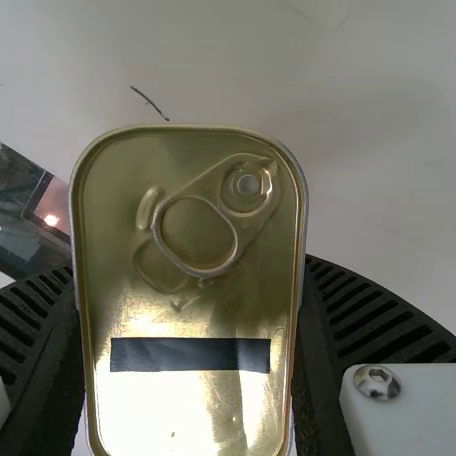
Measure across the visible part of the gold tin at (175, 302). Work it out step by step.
Physical span ≈ 5.1 cm
Edges: (77, 302), (300, 302)
Span in pixels = 300 − 77 = 223 px
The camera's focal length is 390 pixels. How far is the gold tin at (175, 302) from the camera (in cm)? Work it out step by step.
Distance = focal length × physical span / span in pixels = 390 × 5.1 / 223 = 8.9 cm
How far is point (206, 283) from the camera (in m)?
0.089
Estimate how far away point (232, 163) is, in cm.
8.5
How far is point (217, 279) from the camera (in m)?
0.089
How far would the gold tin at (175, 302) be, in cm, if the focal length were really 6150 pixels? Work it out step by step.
Distance = focal length × physical span / span in pixels = 6150 × 5.1 / 223 = 140.7 cm
